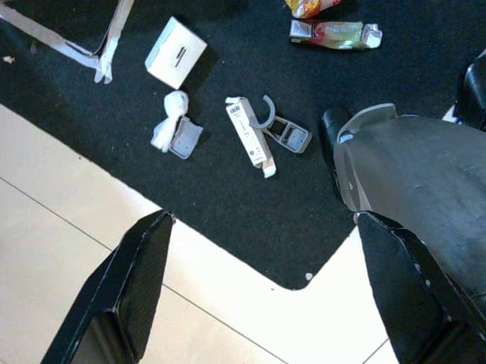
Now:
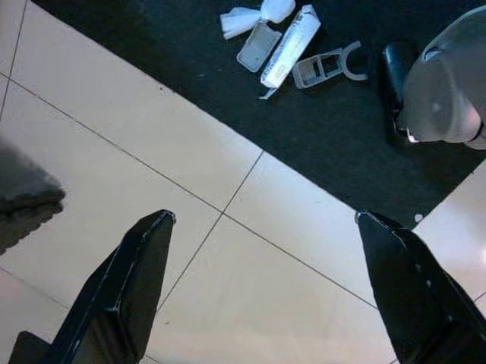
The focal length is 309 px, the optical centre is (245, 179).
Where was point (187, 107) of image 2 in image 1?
[102, 174]
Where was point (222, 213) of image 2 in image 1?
hidden
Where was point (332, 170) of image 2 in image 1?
[228, 231]
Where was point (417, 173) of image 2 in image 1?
[302, 235]
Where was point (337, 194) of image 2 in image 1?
[236, 253]
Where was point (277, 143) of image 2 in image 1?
[179, 207]
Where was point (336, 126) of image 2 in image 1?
[227, 193]
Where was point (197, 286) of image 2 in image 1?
hidden
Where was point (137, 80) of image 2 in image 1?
[60, 150]
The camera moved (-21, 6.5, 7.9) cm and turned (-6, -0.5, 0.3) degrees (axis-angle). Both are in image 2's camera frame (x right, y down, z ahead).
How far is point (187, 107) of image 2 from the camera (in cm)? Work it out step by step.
Same point in image 1: (102, 174)
Lens distortion: small
Corrected for the turn = (102, 174) rotated by (6, 0.5, -0.3) degrees = (104, 142)
Parallax in x = 104 - 187 = -83 px
Pixels from centre = 104 - 245 = -141 px
Depth = (focal length * move right - pixels from centre * move ahead) / parallax = (309 * (-21) - (-141) * 7.9) / (-83) = (-6489 - (-1113.9)) / (-83) = -5375.1 / (-83) = 64.8 cm
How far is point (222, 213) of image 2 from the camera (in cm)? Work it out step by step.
Same point in image 1: hidden, so can't triangulate
Depth ≈ 71.3 cm
